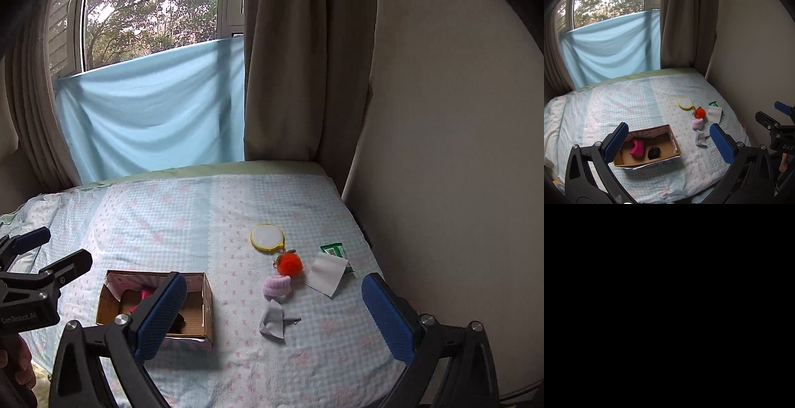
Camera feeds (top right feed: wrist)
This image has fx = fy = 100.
Operator: Verify: width of the orange pompom seen at (700, 113) > 43 millimetres? Return a boolean.
Robot: True
Operator: The open cardboard box seen at (676, 145) or the pale pink roll seen at (697, 123): which one is nearer the camera?
Robot: The open cardboard box
Operator: Give the 3D distance separating the orange pompom seen at (700, 113) and the black soft ball seen at (654, 153). In mm, please. A rough figure will do. Write numbers in words.
Robot: Three hundred fifty-seven millimetres
